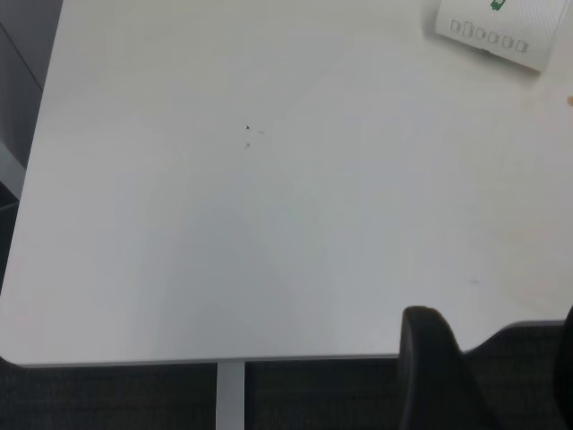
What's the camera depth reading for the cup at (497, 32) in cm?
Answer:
Approximately 57.7 cm.
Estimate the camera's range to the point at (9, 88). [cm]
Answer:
Depth: 66.6 cm.
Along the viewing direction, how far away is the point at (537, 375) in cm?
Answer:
It's about 124.6 cm away.
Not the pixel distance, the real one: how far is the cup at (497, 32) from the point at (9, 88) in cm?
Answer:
56.2 cm or so.
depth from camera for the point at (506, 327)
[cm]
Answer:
That's 47.4 cm.
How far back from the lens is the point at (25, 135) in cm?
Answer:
It's 64.4 cm away.
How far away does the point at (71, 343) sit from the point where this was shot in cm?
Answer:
It's about 46.8 cm away.
